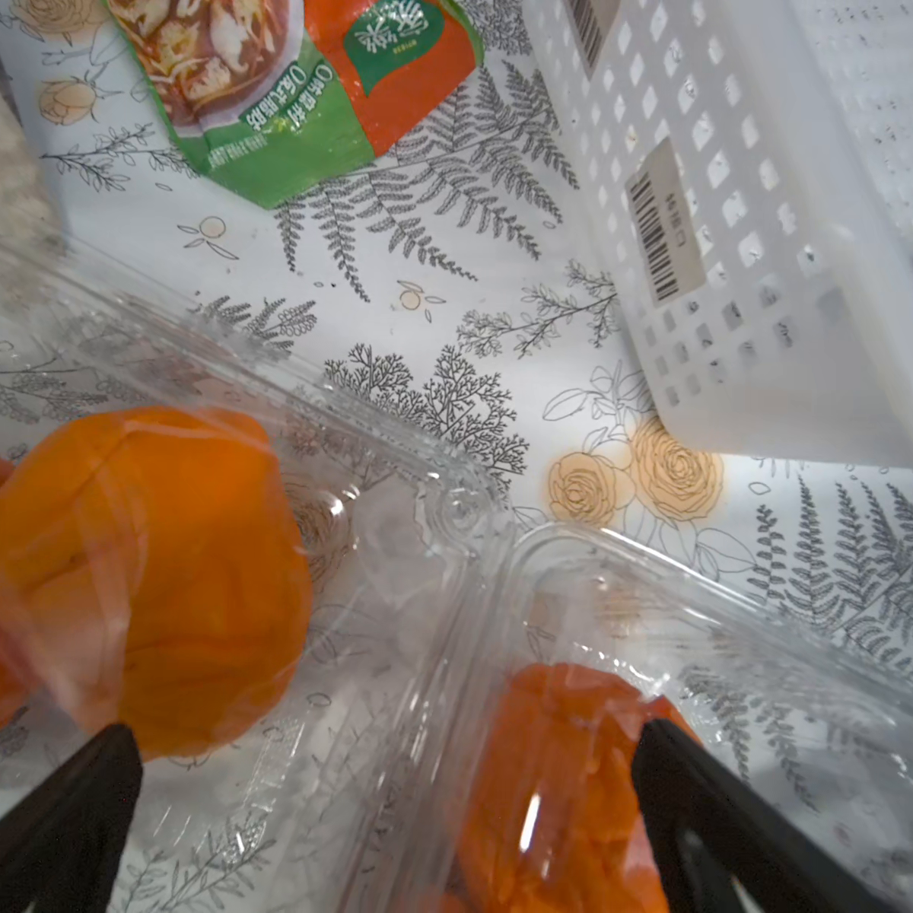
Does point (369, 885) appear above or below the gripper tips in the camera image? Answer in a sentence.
In the camera image, point (369, 885) is below the gripper tips.
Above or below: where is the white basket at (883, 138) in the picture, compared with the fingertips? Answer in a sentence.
In the picture, the white basket at (883, 138) is above the fingertips.
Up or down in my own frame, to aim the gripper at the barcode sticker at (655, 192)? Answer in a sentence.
Move up.
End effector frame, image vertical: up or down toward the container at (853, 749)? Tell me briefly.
Down, as the camera sees it.
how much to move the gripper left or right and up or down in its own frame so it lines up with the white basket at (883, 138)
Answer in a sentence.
Move the gripper 23.9 centimetres right and 10.4 centimetres up.
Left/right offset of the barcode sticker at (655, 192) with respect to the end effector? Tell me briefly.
Estimate: 8.1 centimetres right.
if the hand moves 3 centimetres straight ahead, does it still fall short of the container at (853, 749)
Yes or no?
yes
